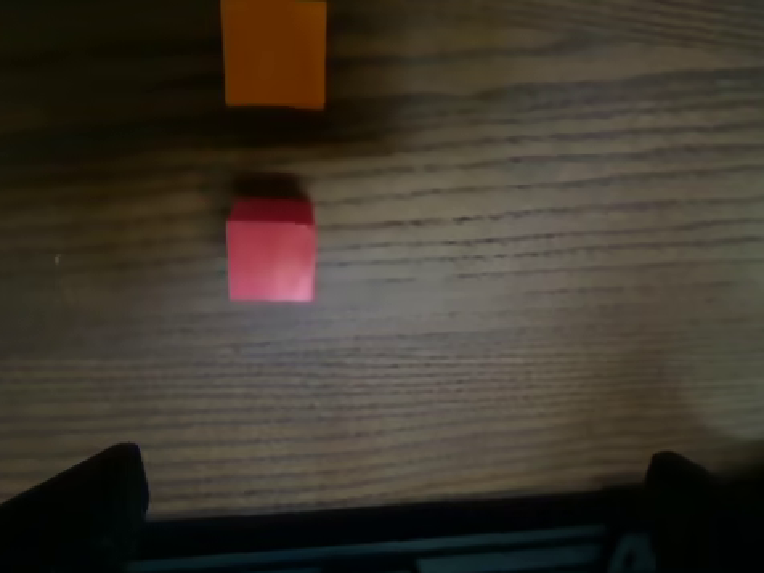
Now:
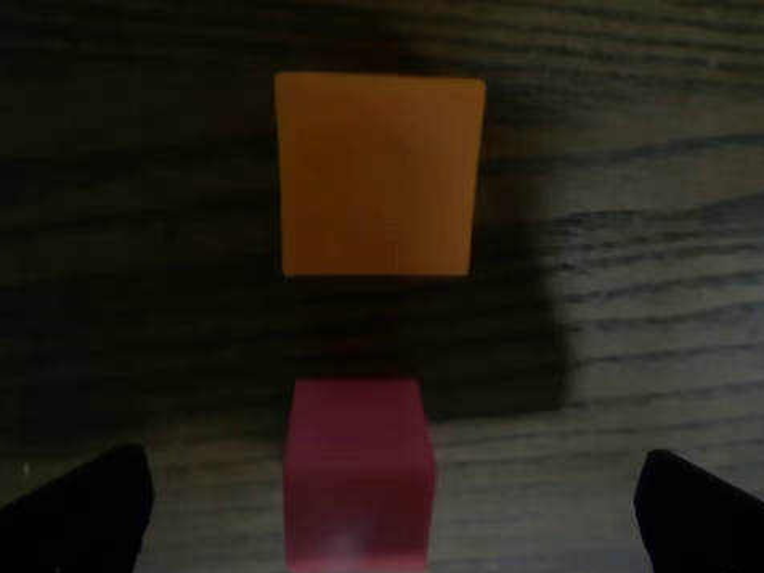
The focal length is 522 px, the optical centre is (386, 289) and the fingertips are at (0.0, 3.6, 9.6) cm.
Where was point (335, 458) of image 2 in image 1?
[257, 219]
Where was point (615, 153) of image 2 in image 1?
[422, 56]
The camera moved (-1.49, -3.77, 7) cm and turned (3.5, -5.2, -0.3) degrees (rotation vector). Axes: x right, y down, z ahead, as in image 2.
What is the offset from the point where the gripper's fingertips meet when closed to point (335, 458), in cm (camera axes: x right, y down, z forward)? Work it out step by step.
Same point in image 1: (257, 219)
Lens distortion: small
Corrected for the turn = (257, 219) rotated by (-3.5, 5.2, 0.3) degrees = (307, 252)
Shift in y = 252 − 458 = -206 px
Pixels from centre = 252 − 289 = -37 px
Depth = (focal length × move down − pixels from centre × move ahead) ÷ shift = (522 × (-3.77) − (-37) × 7) ÷ (-206) = (-1967.94 − (-259)) ÷ (-206) = -1708.94 ÷ (-206) = 8.3 cm
Right of the camera = (x − centre x) × depth ÷ focal length = (335 − 386) × 8.3 ÷ 522 = -0.8 cm
Down from the camera = (y − centre y) × depth ÷ focal length = (458 − 289) × 8.3 ÷ 522 = 2.7 cm
Offset = (right, down, depth) − fingertips = (-0.8, 2.7, 8.3) − (0.0, 3.6, 9.6) = (-0.8, -0.9, -1.3) cm
Would the fingertips close on that exact spot? maybe
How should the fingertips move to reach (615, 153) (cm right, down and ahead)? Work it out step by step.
Same point in image 1: (422, 56)
Lens distortion: small
Corrected for the turn = (422, 56) rotated by (-3.5, 5.2, 0.3) degrees = (470, 91)
Shift in x = 470 − 615 = -145 px
Pixels from centre = 470 − 386 = 84 px
Depth = (focal length × move right − pixels from centre × move ahead) ÷ shift = (522 × (-1.49) − 84 × 7) ÷ (-145) = (-777.78 − 588) ÷ (-145) = -1365.78 ÷ (-145) = 9.4 cm
Right of the camera = (x − centre x) × depth ÷ focal length = (615 − 386) × 9.4 ÷ 522 = 4.1 cm
Down from the camera = (y − centre y) × depth ÷ focal length = (153 − 289) × 9.4 ÷ 522 = -2.4 cm
Offset = (right, down, depth) − fingertips = (4.1, -2.4, 9.4) − (0.0, 3.6, 9.6) = (4.1, -6.0, -0.2) cm
Would the fingertips close on that exact spot? no
